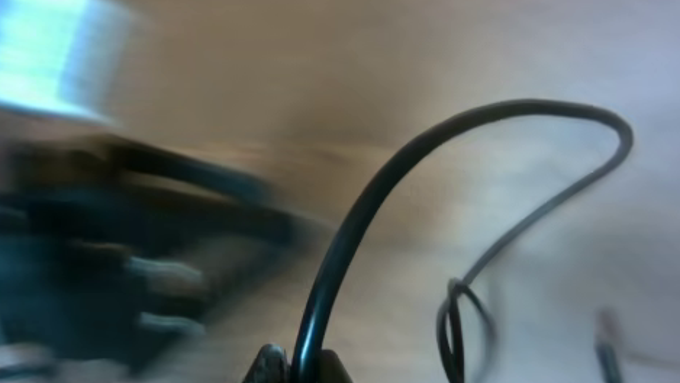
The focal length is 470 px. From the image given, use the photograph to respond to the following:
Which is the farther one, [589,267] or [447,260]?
[447,260]

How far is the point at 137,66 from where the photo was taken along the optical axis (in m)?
0.504

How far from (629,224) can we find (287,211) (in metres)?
0.252

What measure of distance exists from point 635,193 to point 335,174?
0.683ft

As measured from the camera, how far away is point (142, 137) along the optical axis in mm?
500

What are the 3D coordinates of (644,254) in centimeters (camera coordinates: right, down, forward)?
(18.4, 3.8, 29.5)

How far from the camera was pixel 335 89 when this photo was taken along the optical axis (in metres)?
0.391

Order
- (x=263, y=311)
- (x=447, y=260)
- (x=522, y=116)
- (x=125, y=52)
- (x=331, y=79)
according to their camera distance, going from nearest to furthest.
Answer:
(x=522, y=116) < (x=447, y=260) < (x=331, y=79) < (x=263, y=311) < (x=125, y=52)

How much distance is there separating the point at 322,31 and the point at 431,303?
0.778ft

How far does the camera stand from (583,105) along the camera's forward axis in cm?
30.9

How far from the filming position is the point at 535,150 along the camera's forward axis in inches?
12.69

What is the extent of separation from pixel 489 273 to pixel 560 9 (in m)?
0.181

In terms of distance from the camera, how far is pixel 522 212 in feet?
1.071

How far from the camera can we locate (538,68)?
32.1 cm

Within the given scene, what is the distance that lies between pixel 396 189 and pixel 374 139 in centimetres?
4.3

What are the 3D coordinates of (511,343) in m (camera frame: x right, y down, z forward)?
(0.118, 0.105, 0.331)

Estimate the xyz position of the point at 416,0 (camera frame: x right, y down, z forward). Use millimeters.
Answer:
(57, -143, 358)

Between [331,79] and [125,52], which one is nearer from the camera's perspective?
[331,79]

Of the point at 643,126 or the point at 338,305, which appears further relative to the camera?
the point at 338,305

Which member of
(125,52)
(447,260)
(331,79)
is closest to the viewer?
(447,260)

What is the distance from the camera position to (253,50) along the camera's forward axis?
43.0 centimetres

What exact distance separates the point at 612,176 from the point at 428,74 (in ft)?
0.459

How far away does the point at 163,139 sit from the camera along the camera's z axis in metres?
0.486
